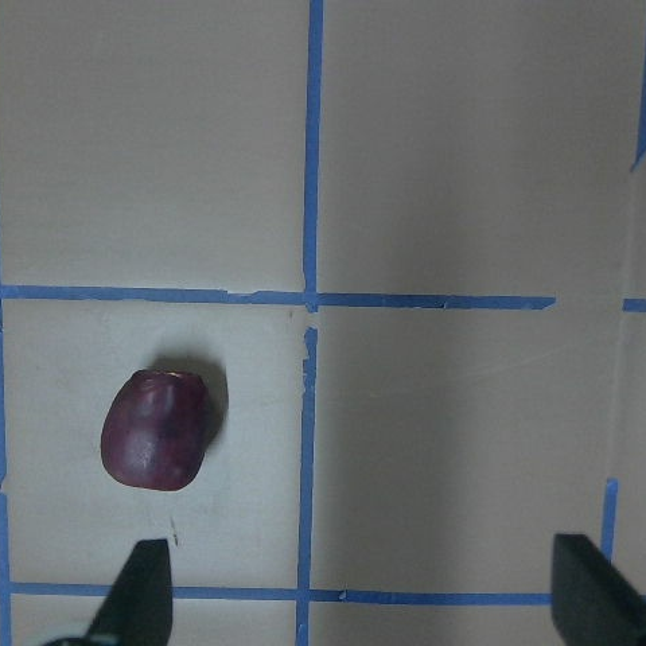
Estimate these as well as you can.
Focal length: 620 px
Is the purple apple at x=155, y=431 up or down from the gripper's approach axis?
Down.

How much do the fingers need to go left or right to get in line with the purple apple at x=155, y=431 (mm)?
119 millimetres to the left.

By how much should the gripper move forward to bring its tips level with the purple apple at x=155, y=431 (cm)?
Approximately 26.0 centimetres.

